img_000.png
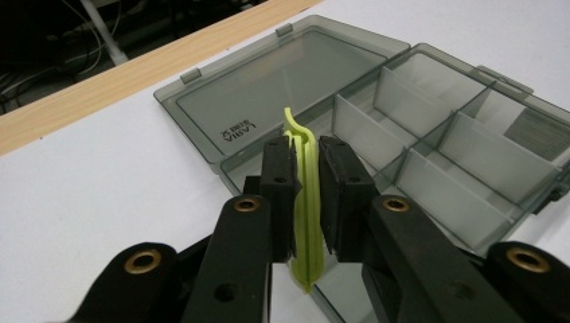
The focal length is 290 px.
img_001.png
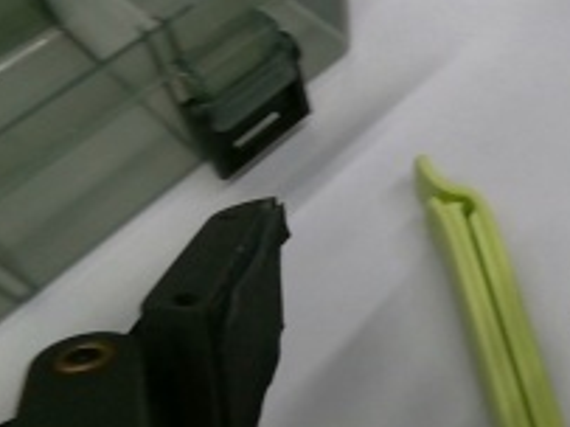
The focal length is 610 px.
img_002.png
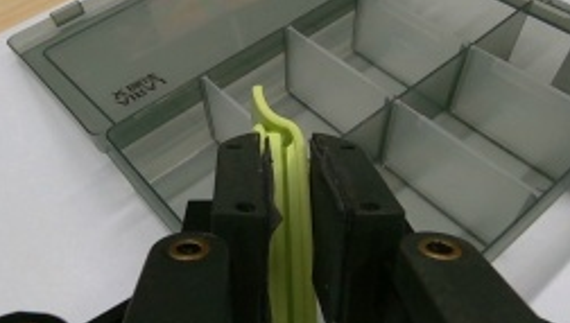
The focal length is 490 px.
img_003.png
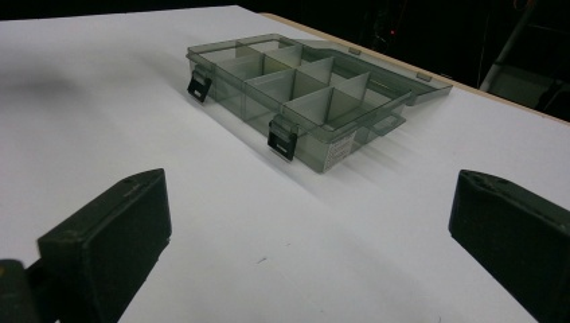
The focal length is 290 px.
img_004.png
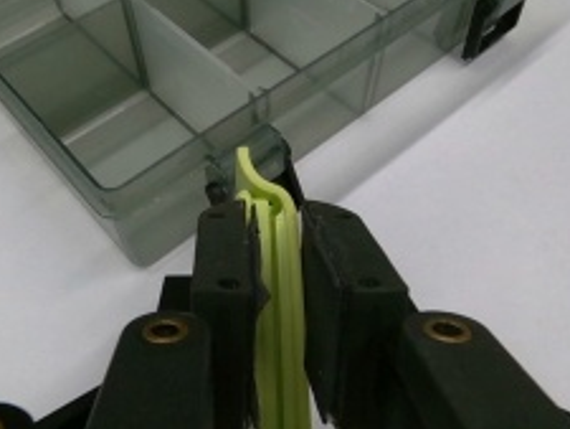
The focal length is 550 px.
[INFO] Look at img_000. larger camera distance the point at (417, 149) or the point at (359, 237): the point at (417, 149)
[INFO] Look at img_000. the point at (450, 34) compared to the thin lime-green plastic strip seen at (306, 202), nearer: the thin lime-green plastic strip seen at (306, 202)
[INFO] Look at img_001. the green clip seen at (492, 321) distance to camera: 11cm
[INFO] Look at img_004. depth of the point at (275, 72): 21cm
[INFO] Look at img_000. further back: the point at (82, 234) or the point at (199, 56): the point at (199, 56)
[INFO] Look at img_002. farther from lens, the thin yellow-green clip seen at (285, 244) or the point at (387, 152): the point at (387, 152)
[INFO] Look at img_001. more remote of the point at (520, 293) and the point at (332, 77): the point at (332, 77)
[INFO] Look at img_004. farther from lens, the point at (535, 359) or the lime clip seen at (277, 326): the point at (535, 359)
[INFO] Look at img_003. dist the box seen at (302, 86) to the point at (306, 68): 3cm
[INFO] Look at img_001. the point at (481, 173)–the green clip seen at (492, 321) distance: 4cm
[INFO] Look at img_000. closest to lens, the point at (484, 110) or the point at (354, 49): the point at (484, 110)
